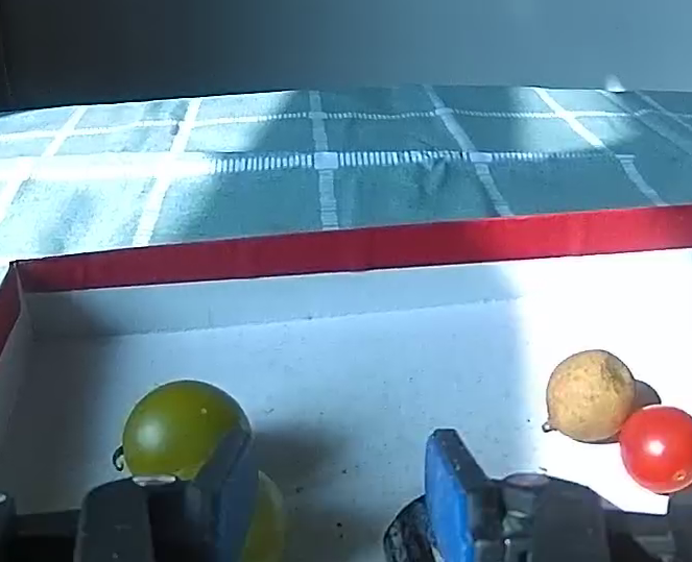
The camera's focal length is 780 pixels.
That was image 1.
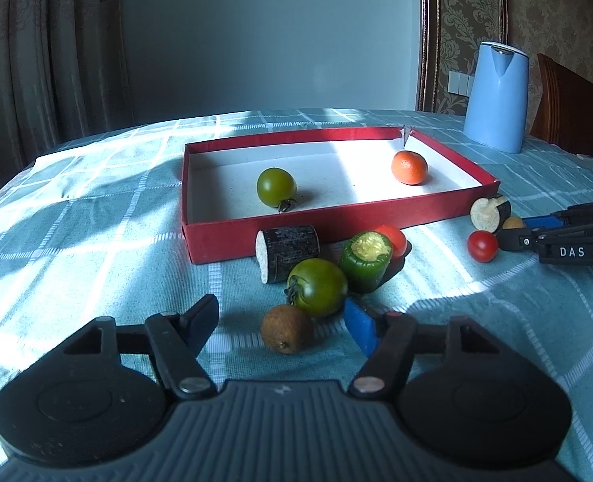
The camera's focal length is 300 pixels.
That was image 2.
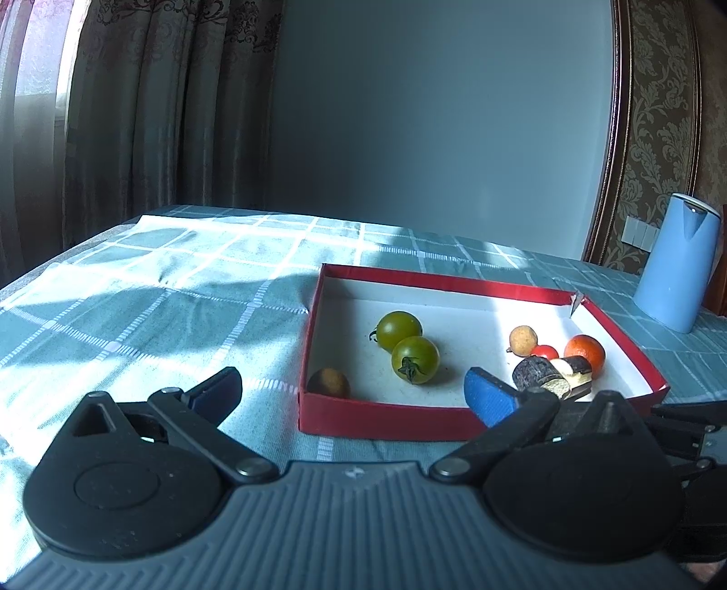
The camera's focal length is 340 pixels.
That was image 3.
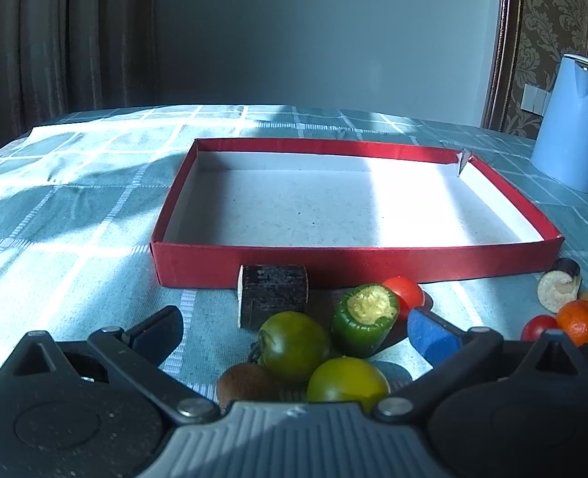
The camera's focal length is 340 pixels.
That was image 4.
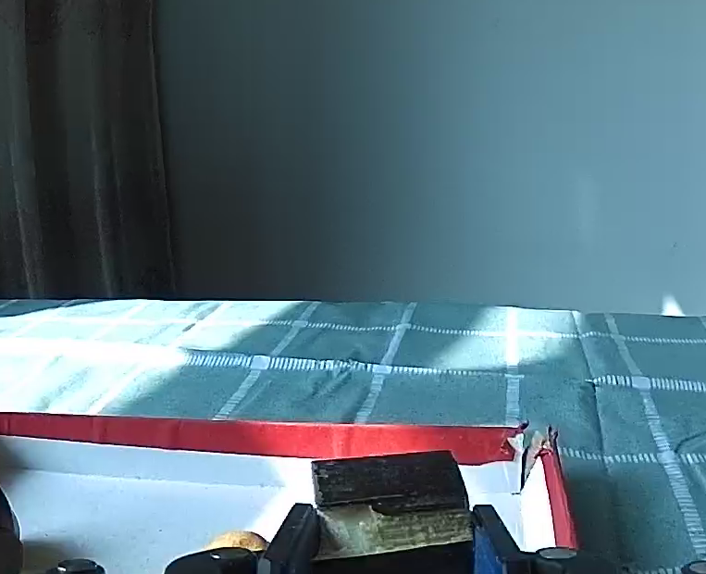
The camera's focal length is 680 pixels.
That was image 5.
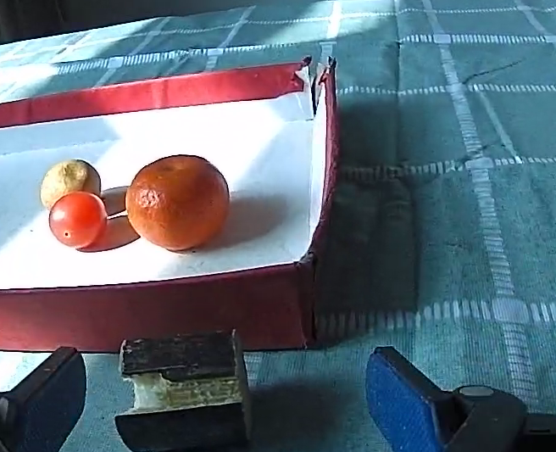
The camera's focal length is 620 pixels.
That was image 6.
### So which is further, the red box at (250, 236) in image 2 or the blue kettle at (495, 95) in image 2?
The more distant is the blue kettle.

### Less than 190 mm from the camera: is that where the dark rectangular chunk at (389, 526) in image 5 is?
Yes.

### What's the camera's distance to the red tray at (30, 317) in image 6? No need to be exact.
About 209 mm.

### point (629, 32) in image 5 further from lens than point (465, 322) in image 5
Yes.

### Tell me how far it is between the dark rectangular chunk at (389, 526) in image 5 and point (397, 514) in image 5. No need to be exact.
Just about 3 mm.

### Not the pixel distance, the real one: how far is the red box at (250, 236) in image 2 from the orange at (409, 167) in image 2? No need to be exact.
The distance is about 202 mm.

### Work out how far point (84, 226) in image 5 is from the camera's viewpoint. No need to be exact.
It's about 1250 mm away.

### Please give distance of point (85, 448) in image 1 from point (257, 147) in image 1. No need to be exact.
Roughly 275 mm.

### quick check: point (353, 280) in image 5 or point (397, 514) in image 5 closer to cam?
Point (397, 514) in image 5, I think.

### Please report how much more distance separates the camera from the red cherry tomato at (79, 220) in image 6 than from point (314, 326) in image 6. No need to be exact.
59 mm more distance.

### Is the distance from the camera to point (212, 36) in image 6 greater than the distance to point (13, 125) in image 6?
Yes.

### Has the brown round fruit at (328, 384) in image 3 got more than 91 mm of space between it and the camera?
Yes.

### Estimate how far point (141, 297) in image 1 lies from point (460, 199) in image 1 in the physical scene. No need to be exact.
Around 188 mm.

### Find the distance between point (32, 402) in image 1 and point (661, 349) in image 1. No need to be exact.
Roughly 227 mm.

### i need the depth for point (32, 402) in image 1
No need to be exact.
It's about 250 mm away.

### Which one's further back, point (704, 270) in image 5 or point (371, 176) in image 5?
Point (371, 176) in image 5 is deeper.

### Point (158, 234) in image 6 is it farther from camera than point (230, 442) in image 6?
Yes.

